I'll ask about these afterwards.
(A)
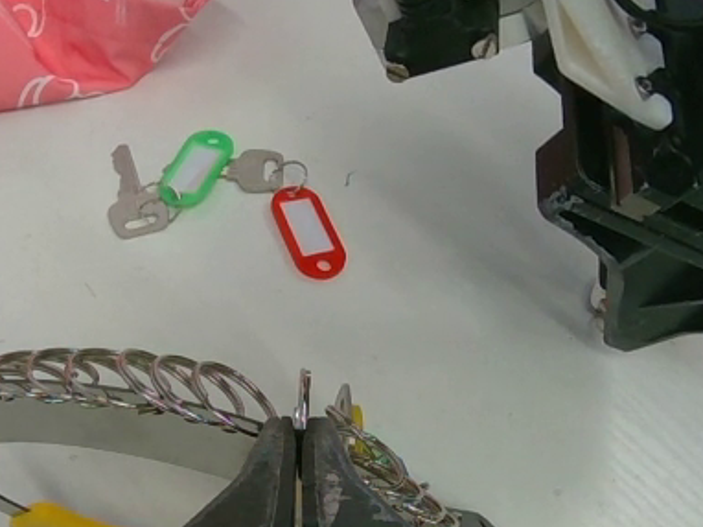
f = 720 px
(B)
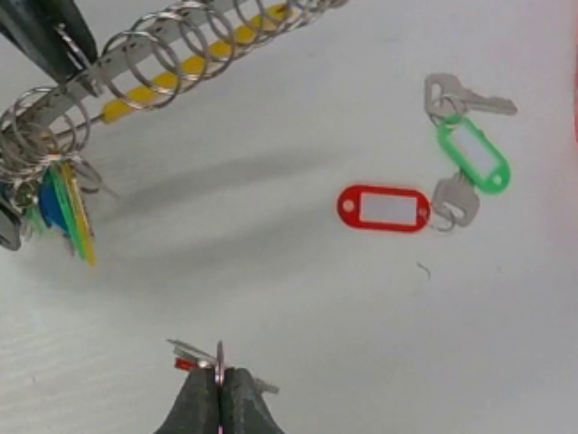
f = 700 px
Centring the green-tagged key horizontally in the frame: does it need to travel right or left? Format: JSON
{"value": "left"}
